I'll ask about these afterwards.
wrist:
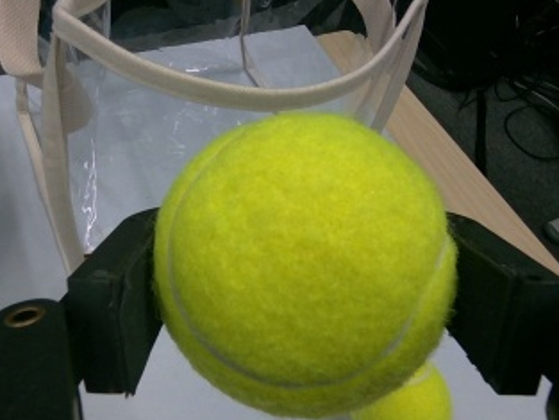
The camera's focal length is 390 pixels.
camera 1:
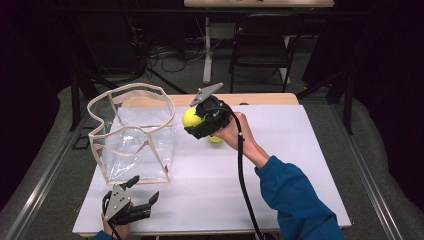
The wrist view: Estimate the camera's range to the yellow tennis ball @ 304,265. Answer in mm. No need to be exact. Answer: Maybe 65 mm.
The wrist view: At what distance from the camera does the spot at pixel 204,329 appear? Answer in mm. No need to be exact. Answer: Around 70 mm.
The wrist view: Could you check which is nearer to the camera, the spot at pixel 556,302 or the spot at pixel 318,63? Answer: It's the spot at pixel 556,302.
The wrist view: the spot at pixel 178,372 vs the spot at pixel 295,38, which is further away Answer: The spot at pixel 295,38 sits farther back.
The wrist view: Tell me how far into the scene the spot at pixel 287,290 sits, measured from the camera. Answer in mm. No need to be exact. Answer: The spot at pixel 287,290 sits about 65 mm away.
